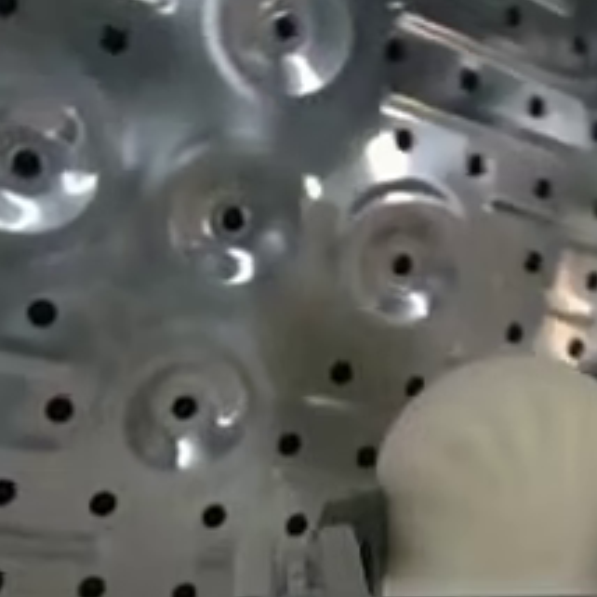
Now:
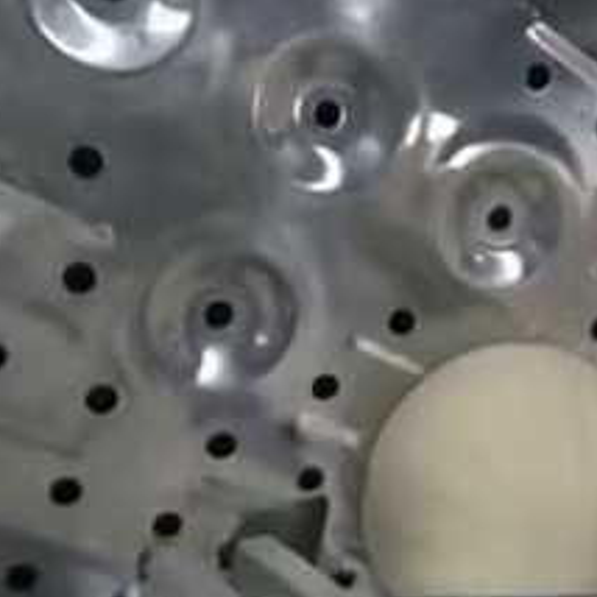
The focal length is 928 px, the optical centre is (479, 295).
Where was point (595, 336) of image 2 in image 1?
[511, 340]
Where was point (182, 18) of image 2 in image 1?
[93, 176]
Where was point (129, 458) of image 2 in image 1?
[138, 547]
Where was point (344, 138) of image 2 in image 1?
[251, 234]
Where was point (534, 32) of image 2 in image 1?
[389, 104]
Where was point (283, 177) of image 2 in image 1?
[207, 280]
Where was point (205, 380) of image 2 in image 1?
[185, 466]
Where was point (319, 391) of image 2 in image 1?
[285, 450]
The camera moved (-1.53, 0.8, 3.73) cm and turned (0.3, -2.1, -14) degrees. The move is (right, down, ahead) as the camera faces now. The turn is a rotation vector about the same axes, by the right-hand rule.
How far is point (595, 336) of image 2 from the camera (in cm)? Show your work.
Match in image 1: (511, 340)
Lens distortion: small
With the camera's turn undone = (511, 340) rotated by (-0.3, 2.1, 14) degrees = (532, 355)
Parallax in x = 532 - 595 = -63 px
Pixels from centre = 532 - 479 = 53 px
Depth = (focal length × move right - pixels from centre × move ahead) / parallax = (928 × (-1.53) - 53 × 3.73) / (-63) = (-1419.84 - 197.69) / (-63) = -1617.53 / (-63) = 25.7 cm
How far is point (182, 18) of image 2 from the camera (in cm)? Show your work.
Match in image 1: (93, 176)
Lens distortion: small
With the camera's turn undone = (93, 176) rotated by (-0.3, 2.1, 14) degrees = (171, 98)
Parallax in y = 98 - 18 = 80 px
Pixels from centre = 98 - 295 = -197 px
Depth = (focal length × move down - pixels from centre × move ahead) / parallax = (928 × 0.8 - (-197) × 3.73) / 80 = (742.4 - (-734.81)) / 80 = 1477.21 / 80 = 18.5 cm
